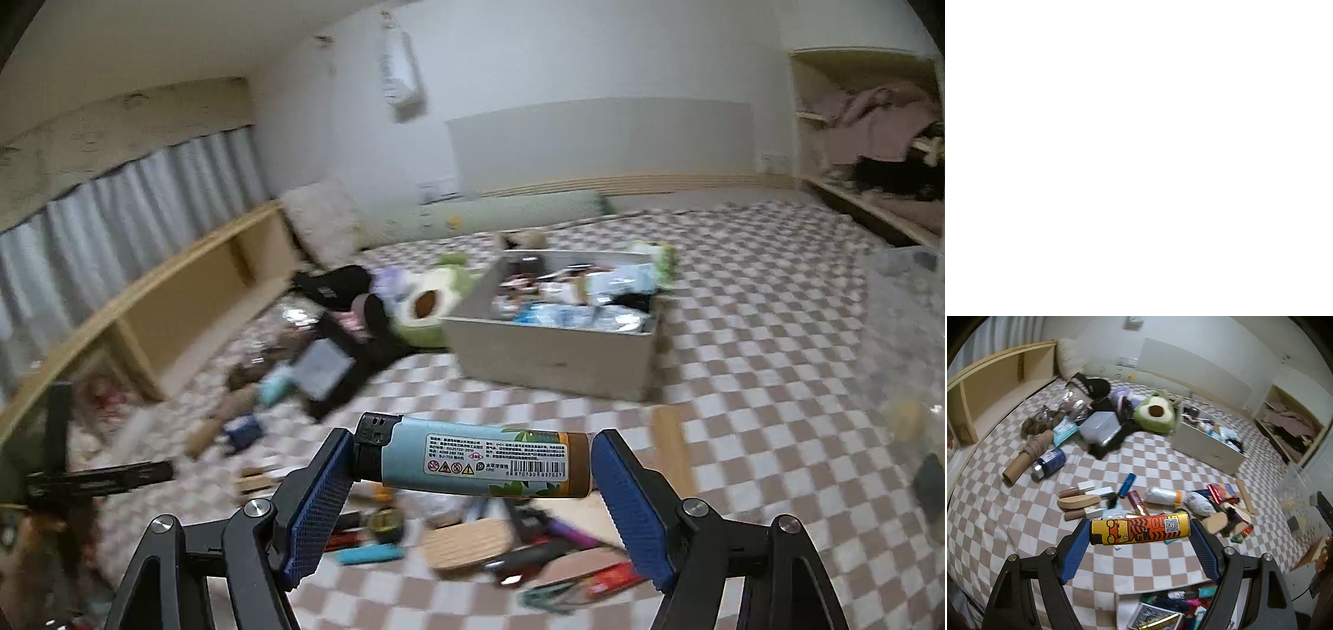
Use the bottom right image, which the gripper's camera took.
Q1. Depth to the blue lighter at pixel (1127, 484), please.
A1. About 38.3 cm.

Q2. Given the avocado plush at pixel (1155, 414) and the cardboard tube at pixel (1016, 471), return the one closer to the camera.
A2. The cardboard tube.

Q3. Give the depth of the silver roll at pixel (1163, 496) relative to the camera.
A3. About 35.1 cm.

Q4. the depth at the point at (1020, 496)?
A4. About 26.6 cm.

